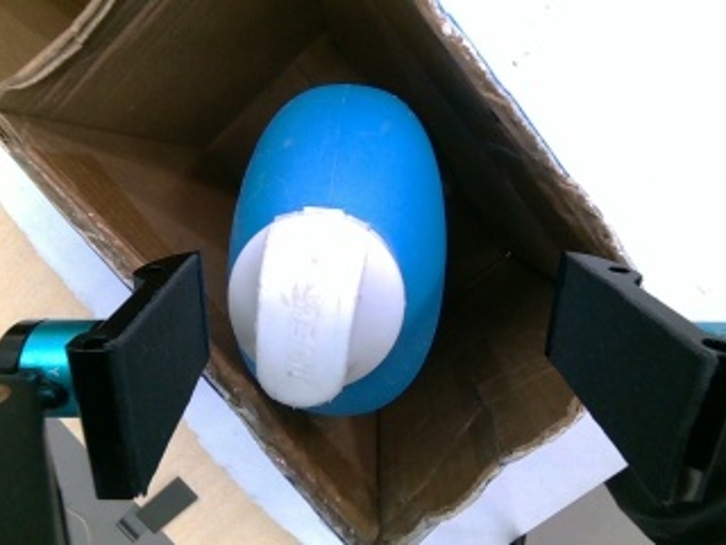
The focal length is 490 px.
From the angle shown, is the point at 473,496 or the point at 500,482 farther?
the point at 500,482

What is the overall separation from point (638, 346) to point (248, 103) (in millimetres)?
236

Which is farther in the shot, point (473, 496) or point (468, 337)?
point (468, 337)

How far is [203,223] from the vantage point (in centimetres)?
18.4

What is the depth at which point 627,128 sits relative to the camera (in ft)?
0.881

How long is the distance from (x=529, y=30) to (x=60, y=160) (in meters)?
0.238

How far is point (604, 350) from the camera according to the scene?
8.7cm

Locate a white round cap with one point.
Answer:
(314, 307)

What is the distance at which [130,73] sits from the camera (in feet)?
0.478

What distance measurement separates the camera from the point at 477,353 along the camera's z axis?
0.195 m

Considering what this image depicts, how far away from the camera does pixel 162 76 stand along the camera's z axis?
16.2 cm

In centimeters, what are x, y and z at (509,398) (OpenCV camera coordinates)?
(4.3, 3.8, 14.9)

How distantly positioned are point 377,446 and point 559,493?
179 mm

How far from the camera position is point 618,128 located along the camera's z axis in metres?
0.269

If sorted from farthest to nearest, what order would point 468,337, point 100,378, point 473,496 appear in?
point 468,337 → point 473,496 → point 100,378

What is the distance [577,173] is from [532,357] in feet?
0.502

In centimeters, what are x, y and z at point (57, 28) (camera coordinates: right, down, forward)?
(-12.9, -10.3, 20.0)

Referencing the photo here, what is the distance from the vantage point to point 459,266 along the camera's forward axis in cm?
27.8
